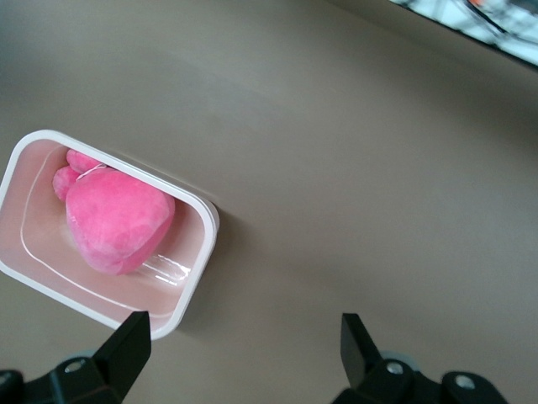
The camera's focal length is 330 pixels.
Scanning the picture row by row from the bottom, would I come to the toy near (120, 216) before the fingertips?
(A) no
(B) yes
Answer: A
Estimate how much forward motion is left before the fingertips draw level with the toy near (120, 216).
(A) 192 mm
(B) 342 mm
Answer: B
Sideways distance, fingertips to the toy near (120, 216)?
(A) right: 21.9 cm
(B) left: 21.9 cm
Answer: B
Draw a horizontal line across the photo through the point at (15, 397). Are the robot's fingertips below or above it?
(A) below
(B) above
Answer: B
